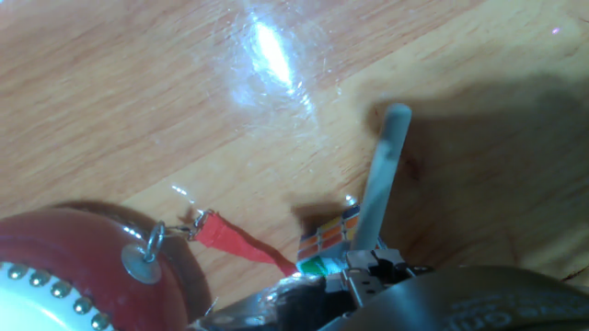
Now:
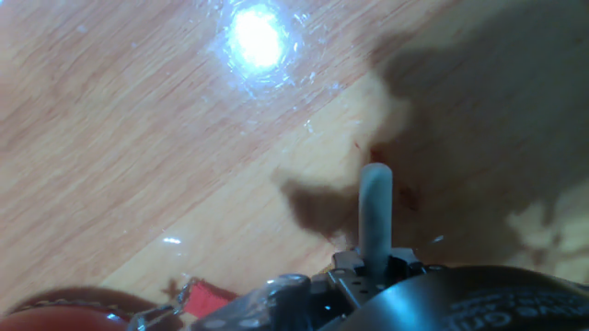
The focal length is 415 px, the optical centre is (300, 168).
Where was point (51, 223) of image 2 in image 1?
[93, 138]
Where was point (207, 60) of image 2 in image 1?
[263, 16]
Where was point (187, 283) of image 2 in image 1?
[203, 214]
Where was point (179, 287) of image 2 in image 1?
[194, 216]
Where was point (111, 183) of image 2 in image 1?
[157, 110]
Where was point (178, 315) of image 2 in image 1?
[189, 242]
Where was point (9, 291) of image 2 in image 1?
[36, 197]
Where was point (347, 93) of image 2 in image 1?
[375, 65]
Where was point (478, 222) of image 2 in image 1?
[467, 199]
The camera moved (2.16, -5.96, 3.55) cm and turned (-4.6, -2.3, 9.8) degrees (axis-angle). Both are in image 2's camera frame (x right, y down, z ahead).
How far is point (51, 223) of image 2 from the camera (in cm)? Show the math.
In image 1: (93, 138)
Lens distortion: small
Without the rotation = (93, 138) rotated by (4.6, 2.3, -9.8) degrees = (107, 139)
Shift in y = 139 - 223 = -84 px
Pixels from centre = 139 - 168 = -29 px
Depth = (focal length * move down - pixels from centre * move ahead) / shift = (415 * (-5.96) - (-29) * 3.55) / (-84) = (-2473.4 - (-102.95)) / (-84) = -2370.45 / (-84) = 28.2 cm
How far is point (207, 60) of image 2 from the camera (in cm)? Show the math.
In image 1: (263, 16)
Lens distortion: small
Without the rotation = (263, 16) rotated by (4.6, 2.3, -9.8) degrees = (250, -15)
Shift in y = -15 - 60 = -75 px
Pixels from centre = -15 - 168 = -183 px
Depth = (focal length * move down - pixels from centre * move ahead) / shift = (415 * (-5.96) - (-183) * 3.55) / (-75) = (-2473.4 - (-649.65)) / (-75) = -1823.75 / (-75) = 24.3 cm
